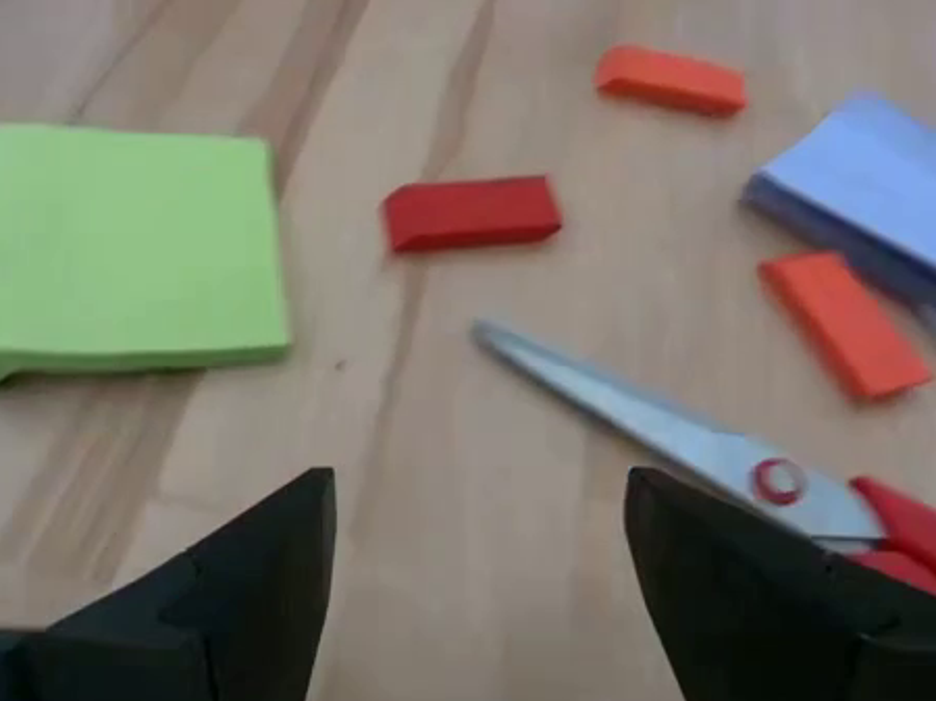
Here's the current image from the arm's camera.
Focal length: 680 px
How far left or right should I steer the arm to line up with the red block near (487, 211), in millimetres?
Right 10 millimetres
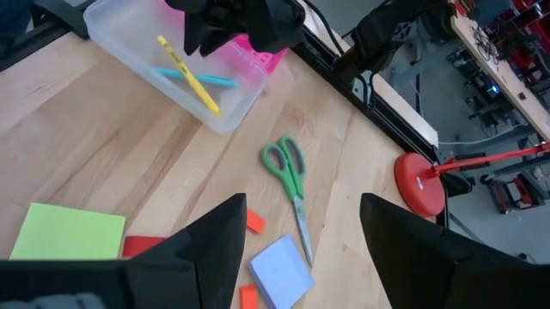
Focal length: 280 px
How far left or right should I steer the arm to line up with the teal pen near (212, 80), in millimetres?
Left 104 millimetres
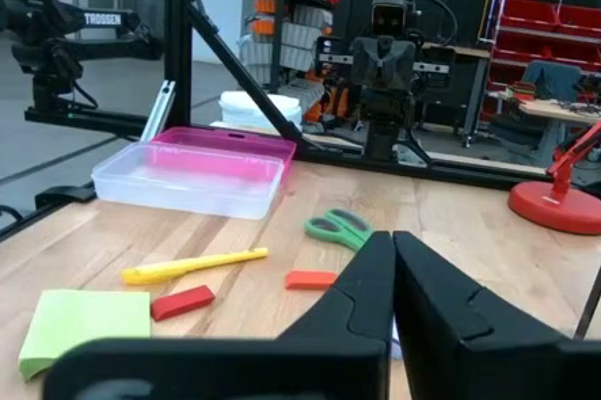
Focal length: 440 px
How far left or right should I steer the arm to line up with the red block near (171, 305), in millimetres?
Left 151 millimetres
